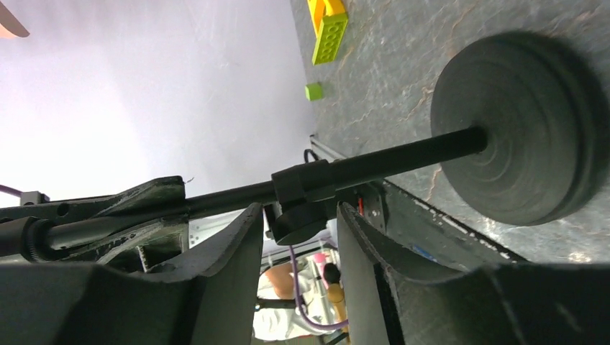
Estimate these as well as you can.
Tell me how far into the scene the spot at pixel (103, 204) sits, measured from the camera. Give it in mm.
161 millimeters
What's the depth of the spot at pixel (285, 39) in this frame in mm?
703 millimeters
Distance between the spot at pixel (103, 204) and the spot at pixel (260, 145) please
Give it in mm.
604 millimeters
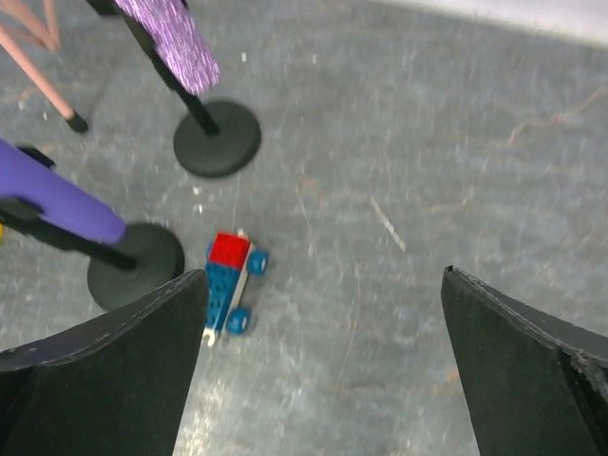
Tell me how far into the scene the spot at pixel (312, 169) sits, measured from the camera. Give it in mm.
487 millimeters
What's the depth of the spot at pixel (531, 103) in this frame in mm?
469 millimeters
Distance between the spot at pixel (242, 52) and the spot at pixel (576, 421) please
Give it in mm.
585 millimeters
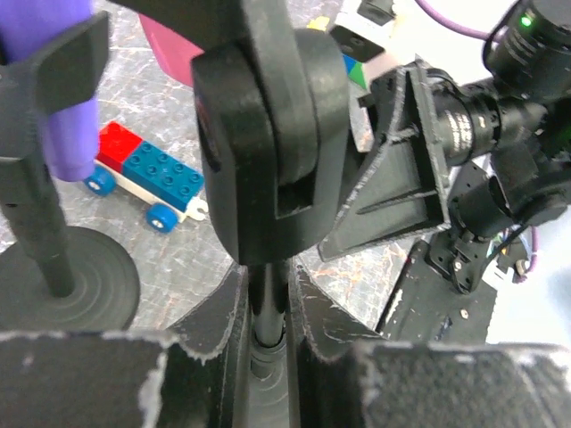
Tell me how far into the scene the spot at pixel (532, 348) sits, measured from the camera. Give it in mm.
35 millimeters
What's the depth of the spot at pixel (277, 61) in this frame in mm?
66 millimeters
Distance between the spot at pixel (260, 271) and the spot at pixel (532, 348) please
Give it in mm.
81 millimeters
